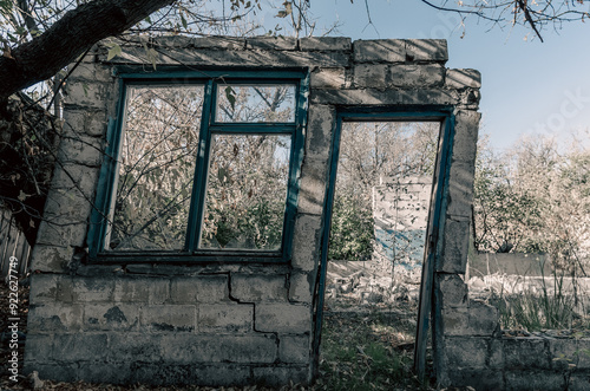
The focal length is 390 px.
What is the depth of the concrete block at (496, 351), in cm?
315.1
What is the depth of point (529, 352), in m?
3.166
